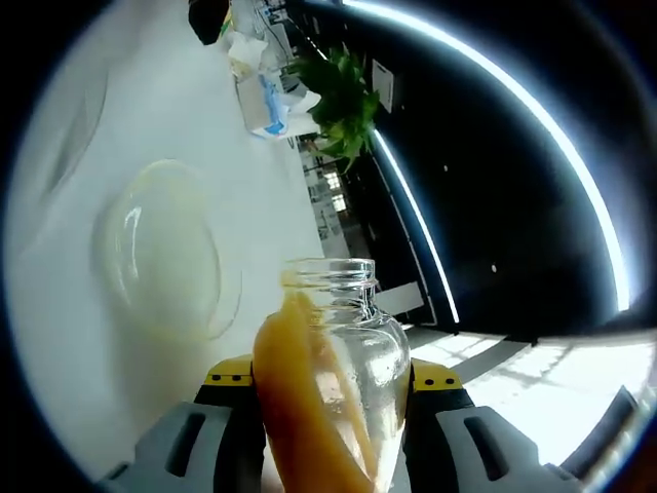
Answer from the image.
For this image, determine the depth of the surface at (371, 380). About 0.07 meters.
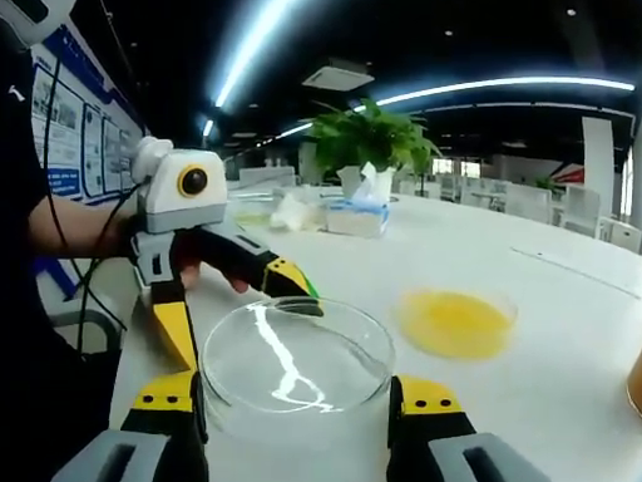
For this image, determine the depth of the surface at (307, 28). About 2.54 meters.
